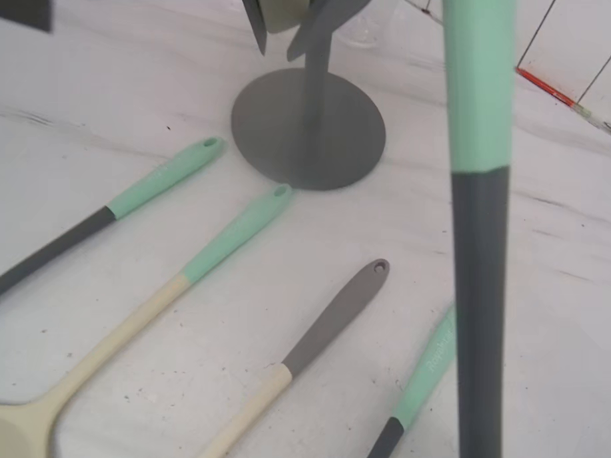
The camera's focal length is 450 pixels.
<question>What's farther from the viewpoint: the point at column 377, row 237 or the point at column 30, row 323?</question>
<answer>The point at column 377, row 237 is deeper.</answer>
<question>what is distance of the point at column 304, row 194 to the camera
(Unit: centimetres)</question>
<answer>Somewhere near 37.9 cm.</answer>
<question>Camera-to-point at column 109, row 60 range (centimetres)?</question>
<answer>It's 44.5 cm away.</answer>
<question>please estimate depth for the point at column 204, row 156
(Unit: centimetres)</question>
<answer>The depth is 38.3 cm.</answer>
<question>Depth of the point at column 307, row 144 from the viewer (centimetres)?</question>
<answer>Roughly 40.5 cm.</answer>
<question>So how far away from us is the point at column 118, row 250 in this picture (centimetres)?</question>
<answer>Roughly 33.4 cm.</answer>
